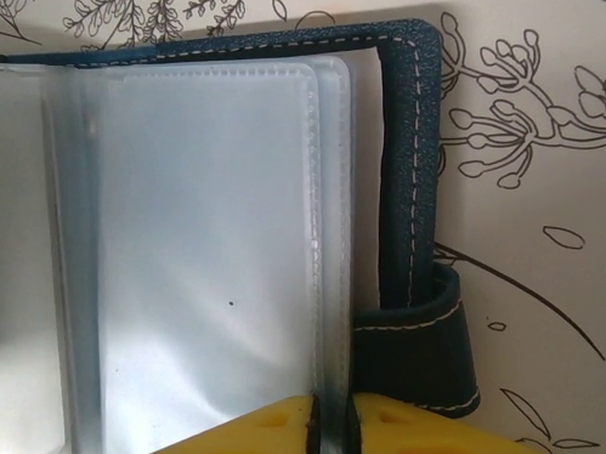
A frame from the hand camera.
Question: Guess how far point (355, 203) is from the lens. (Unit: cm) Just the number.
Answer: 8.3

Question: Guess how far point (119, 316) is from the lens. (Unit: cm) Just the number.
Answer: 10.6

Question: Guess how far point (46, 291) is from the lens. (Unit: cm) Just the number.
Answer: 10.9

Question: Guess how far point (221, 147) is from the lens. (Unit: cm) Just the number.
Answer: 8.8

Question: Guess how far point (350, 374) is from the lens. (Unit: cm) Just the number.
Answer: 8.5

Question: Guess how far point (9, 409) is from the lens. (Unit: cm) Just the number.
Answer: 11.3

